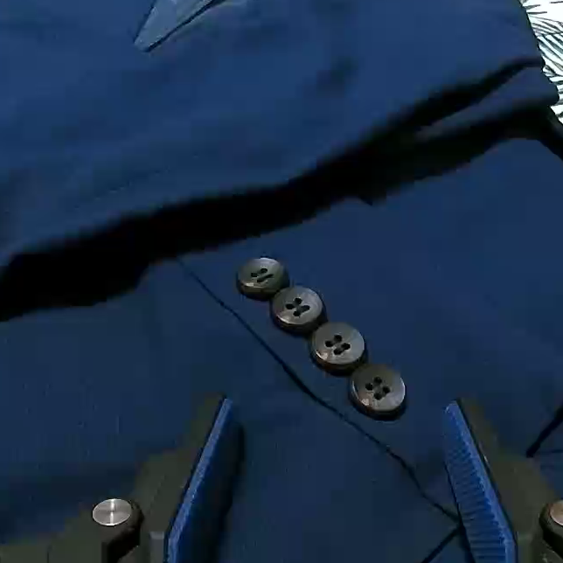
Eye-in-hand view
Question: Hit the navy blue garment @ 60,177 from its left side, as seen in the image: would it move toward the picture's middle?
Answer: Yes.

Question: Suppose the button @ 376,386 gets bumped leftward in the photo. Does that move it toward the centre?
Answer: Yes.

